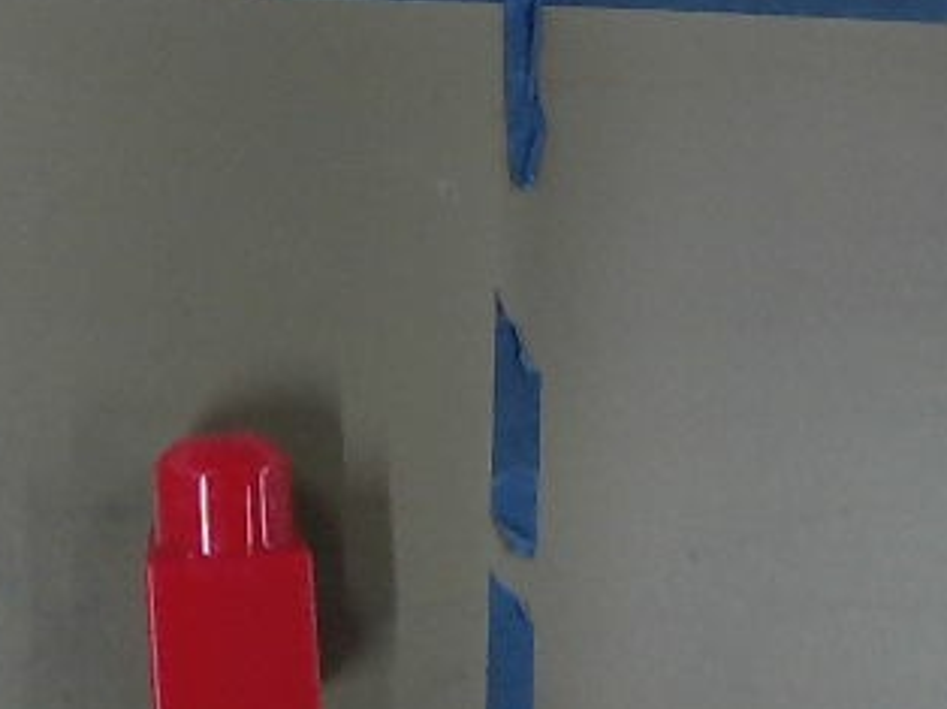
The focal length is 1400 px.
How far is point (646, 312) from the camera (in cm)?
29.5
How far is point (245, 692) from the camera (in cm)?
25.6
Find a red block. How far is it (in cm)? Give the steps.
Pixel: (227, 562)
Endpoints: (149, 601), (312, 592)
Size in the image = sqrt((312 - 149)^2 + (601 - 592)^2) = 163 px
Real size ≈ 3.0 cm
Distance from the camera = focal length * real size / size in the image = 1400 * 3.0 / 163 = 25.8 cm
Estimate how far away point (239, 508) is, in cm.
26.2
